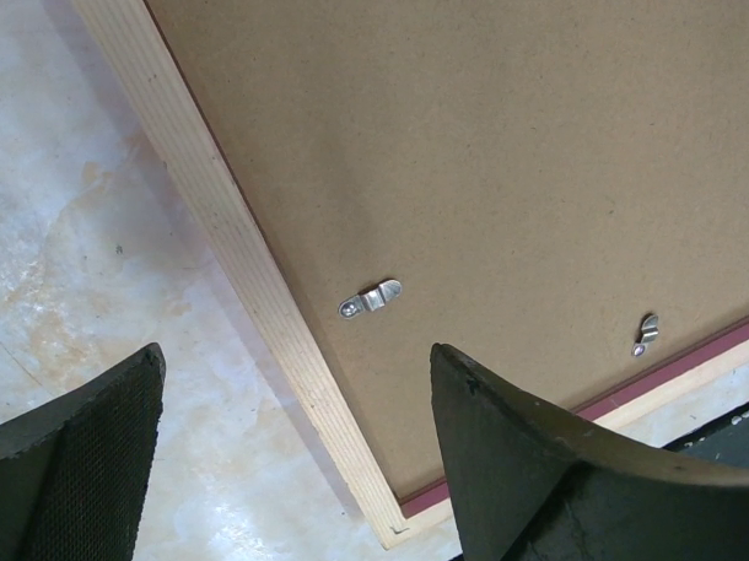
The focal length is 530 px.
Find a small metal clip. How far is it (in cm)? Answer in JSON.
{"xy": [371, 298], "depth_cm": 19.7}
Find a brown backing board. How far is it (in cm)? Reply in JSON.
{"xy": [529, 154], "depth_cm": 19.0}
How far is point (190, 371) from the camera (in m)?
0.196
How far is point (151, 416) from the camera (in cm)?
13.5
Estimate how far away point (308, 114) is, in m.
0.162
